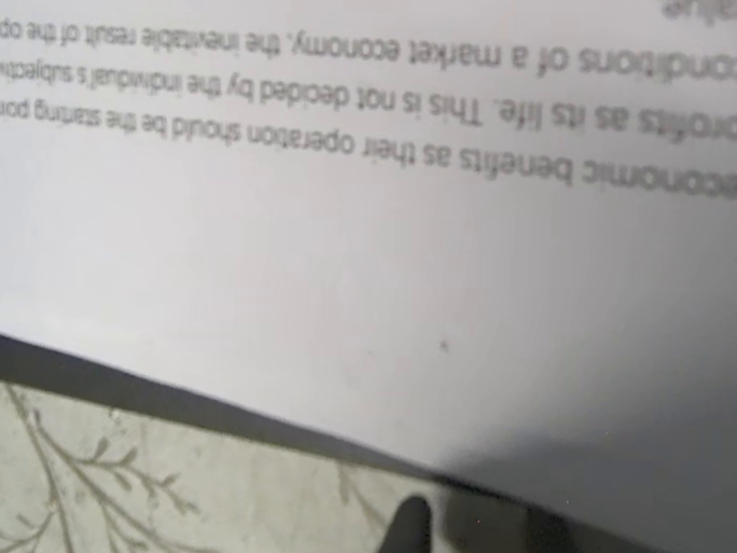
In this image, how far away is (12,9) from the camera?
111 millimetres

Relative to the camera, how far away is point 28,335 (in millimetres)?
127

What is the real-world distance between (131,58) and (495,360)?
0.204ft

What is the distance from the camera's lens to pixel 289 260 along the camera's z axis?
0.330ft

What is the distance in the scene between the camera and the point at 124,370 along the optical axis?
0.122 m

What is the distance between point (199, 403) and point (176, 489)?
0.66 inches

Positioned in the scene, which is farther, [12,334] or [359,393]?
[12,334]

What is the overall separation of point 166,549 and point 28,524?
29 millimetres

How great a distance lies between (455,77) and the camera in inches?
3.28

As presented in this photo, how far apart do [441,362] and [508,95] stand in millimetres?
33

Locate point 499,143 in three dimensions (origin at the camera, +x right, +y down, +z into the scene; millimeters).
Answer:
(15, -15, 83)

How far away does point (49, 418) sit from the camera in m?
0.135

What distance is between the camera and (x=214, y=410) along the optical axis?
4.63 inches

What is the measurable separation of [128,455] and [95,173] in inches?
1.72

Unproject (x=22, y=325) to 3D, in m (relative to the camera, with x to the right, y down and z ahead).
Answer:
(-0.053, 0.005, 0.127)

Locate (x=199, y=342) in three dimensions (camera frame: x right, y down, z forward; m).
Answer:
(-0.023, 0.007, 0.111)

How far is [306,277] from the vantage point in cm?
10.0

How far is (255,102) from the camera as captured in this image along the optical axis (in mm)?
96

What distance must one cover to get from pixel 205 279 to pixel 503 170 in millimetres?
46
